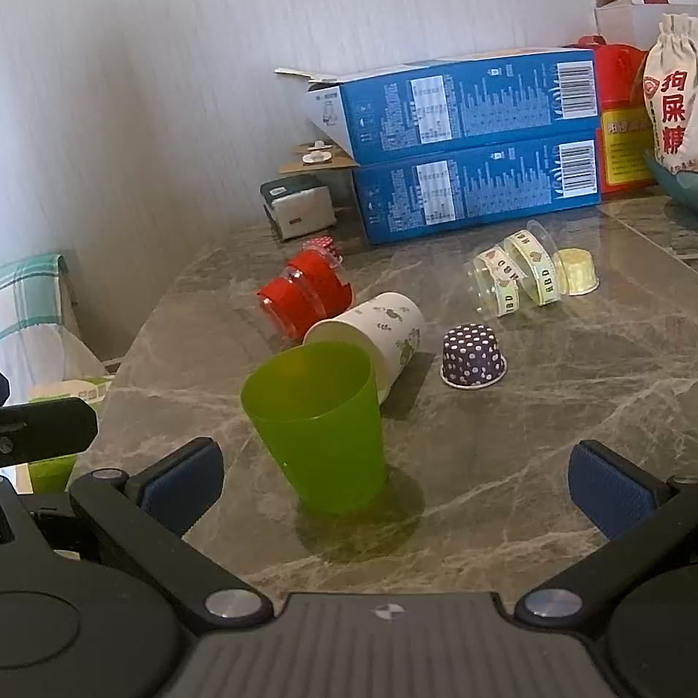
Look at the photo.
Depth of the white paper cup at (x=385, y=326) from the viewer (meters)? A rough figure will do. 0.38m
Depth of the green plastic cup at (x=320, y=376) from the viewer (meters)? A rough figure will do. 0.31m
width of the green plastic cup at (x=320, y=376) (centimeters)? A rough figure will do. 6cm
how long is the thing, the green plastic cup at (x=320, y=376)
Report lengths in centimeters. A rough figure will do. 10cm
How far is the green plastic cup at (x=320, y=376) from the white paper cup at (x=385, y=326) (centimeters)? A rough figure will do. 8cm
